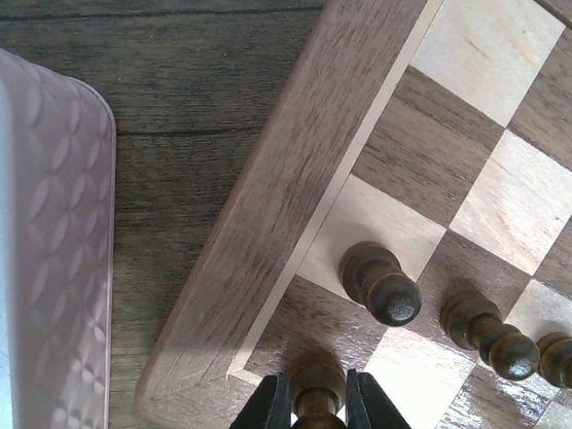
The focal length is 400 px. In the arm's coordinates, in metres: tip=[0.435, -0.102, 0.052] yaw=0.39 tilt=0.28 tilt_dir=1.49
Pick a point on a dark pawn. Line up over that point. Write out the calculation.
Dark pawn: at (471, 323)
Spot straight below the gripper: (319, 397)
Gap right in the image ≈ 0.040 m
Gap up in the image ≈ 0.014 m
Image right, in the arm's axes = (cos(yaw), sin(yaw)) = (cos(0.39), sin(0.39)) = (0.925, 0.380)
Image up, in the arm's axes = (-sin(yaw), cos(yaw)) = (-0.380, 0.925)
Move = gap right × image right + gap up × image up = 0.040 × (0.925, 0.380) + 0.014 × (-0.380, 0.925) = (0.032, 0.028) m
Target = tip + move = (0.435, -0.102) + (0.032, 0.028) = (0.467, -0.074) m
Distance to move = √(0.032² + 0.028²) = 0.043 m
Lined up to begin with (within 0.02 m)? 0.043 ≥ 0.02, so no
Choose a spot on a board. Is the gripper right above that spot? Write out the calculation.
Board: at (458, 134)
Spot straight below the gripper: (319, 397)
Gap right in the image ≈ 0.038 m
Gap up in the image ≈ 0.062 m
Image right, in the arm's axes = (cos(yaw), sin(yaw)) = (cos(0.39), sin(0.39)) = (0.925, 0.380)
Image up, in the arm's axes = (-sin(yaw), cos(yaw)) = (-0.380, 0.925)
Move = gap right × image right + gap up × image up = 0.038 × (0.925, 0.380) + 0.062 × (-0.380, 0.925) = (0.012, 0.072) m
Target = tip + move = (0.435, -0.102) + (0.012, 0.072) = (0.447, -0.030) m
Distance to move = √(0.012² + 0.072²) = 0.073 m
Lined up (within 0.02 m)? 0.073 ≥ 0.02, so no
